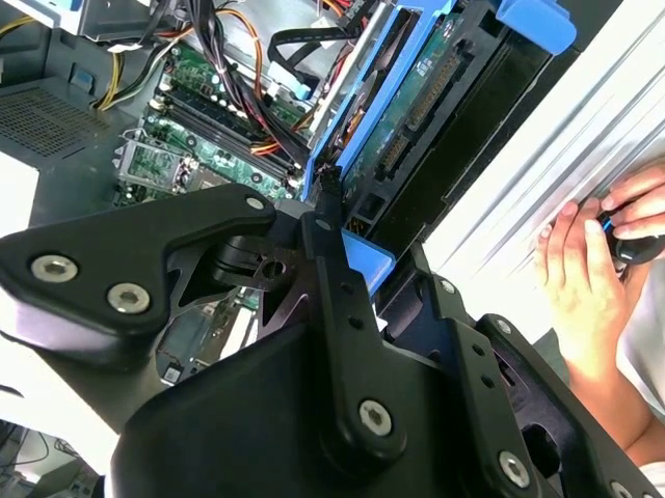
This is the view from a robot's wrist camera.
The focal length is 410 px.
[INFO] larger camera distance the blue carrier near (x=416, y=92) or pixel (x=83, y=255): blue carrier near (x=416, y=92)
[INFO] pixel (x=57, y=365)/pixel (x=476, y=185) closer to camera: pixel (x=57, y=365)
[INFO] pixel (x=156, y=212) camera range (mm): 86
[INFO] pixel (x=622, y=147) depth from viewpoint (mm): 405
